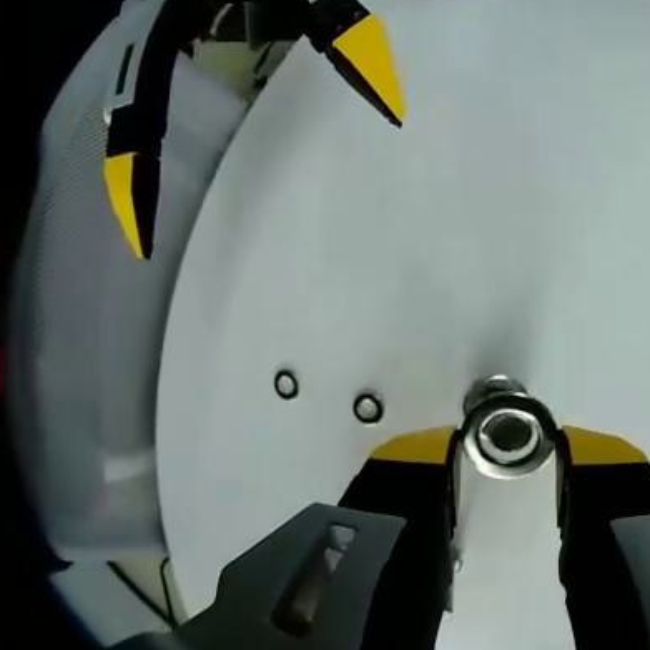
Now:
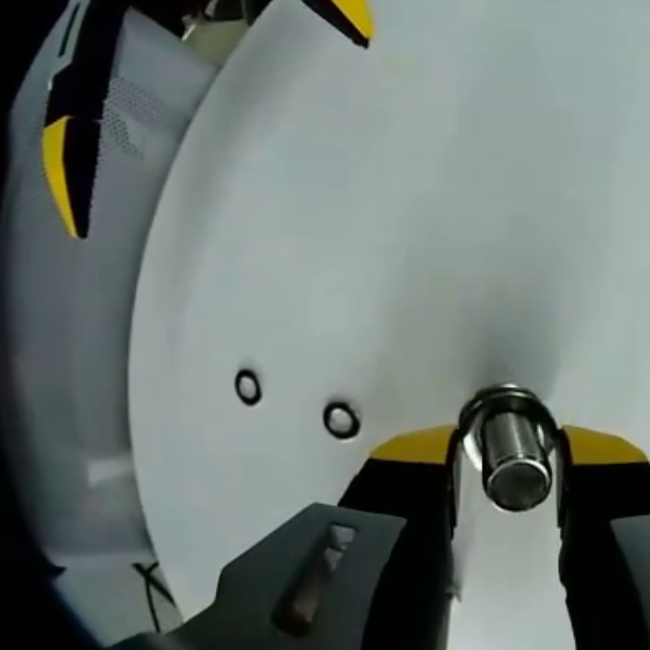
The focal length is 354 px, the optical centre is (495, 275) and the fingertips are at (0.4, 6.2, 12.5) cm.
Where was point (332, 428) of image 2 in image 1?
[360, 415]
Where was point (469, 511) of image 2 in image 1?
[467, 502]
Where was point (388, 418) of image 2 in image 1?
[408, 407]
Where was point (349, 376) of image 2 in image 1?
[373, 373]
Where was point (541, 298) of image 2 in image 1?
[535, 310]
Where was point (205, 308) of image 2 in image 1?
[242, 318]
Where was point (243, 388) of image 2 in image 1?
[282, 385]
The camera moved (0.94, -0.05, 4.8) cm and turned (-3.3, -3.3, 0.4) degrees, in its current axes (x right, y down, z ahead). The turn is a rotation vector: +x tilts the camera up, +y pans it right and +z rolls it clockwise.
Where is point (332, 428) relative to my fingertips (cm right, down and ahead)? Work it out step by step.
Same point in image 1: (360, 415)
Lens distortion: too large to triangulate
Depth by eye ≈ 14.0 cm
Right of the camera ≈ -7.5 cm
Down from the camera ≈ 7.1 cm
From the fingertips = (right, down, depth) - fingertips = (-7.5, 7.1, 14.0) - (0.4, 6.2, 12.5) = (-7.9, 0.9, 1.5) cm
Between the fingers? no
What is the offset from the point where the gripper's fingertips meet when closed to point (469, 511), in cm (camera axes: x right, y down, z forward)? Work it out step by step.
Same point in image 1: (467, 502)
Lens distortion: too large to triangulate
Depth by eye ≈ 13.8 cm
Right of the camera ≈ -1.2 cm
Down from the camera ≈ 11.0 cm
From the fingertips = (right, down, depth) - fingertips = (-1.2, 11.0, 13.8) - (0.4, 6.2, 12.5) = (-1.6, 4.8, 1.3) cm
Between the fingers? no
